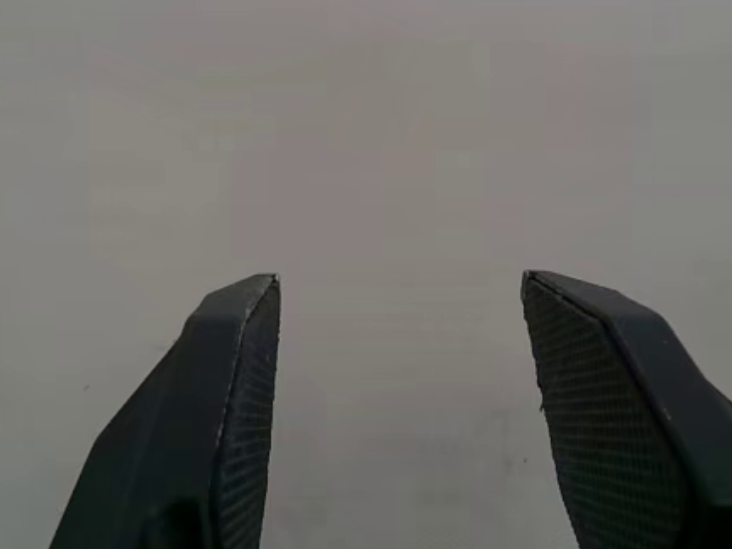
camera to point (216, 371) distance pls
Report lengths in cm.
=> 7.0 cm.
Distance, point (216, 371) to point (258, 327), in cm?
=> 1.4 cm.
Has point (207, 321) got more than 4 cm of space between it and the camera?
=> Yes.
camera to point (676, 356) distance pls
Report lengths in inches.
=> 2.8 in.
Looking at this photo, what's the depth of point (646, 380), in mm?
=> 69 mm.
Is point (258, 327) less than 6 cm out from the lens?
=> No.
